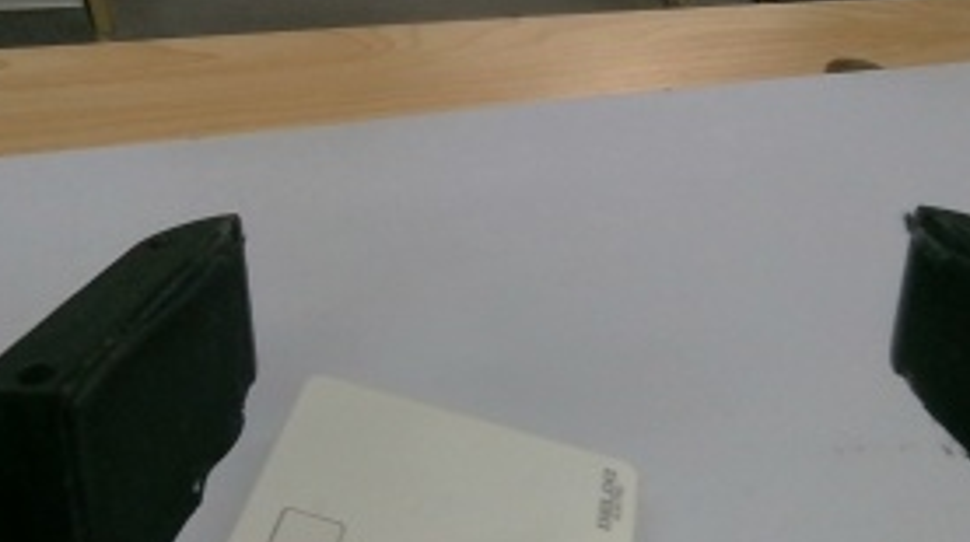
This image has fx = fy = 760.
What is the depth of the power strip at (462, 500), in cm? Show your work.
Physical size ≈ 8.7 cm
Endpoints: (250, 500), (635, 500)
Size in pixels = 635 - 250 = 385 px
Depth = focal length · physical size / size in pixels = 760 · 8.7 / 385 = 17.2 cm
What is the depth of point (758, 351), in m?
0.24
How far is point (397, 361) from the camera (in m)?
0.22
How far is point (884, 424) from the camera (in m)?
0.23
